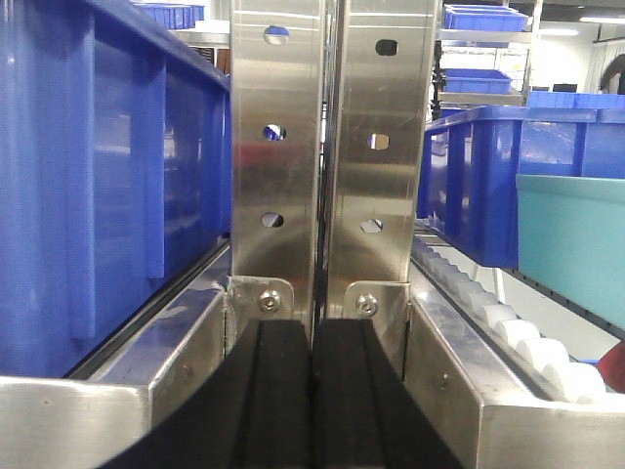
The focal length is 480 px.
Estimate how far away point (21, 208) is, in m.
0.189
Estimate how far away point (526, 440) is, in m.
0.154
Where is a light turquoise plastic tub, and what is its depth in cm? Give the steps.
Pixel: (571, 217)
Endpoints: (570, 177), (570, 299)
Apparent size = 299 - 177 = 122 px
True size: about 10.7 cm
Depth = focal length * true size / apparent size = 480 * 10.7 / 122 = 42.1 cm
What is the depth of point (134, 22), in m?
0.248
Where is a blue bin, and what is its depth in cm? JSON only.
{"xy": [115, 112], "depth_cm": 26.1}
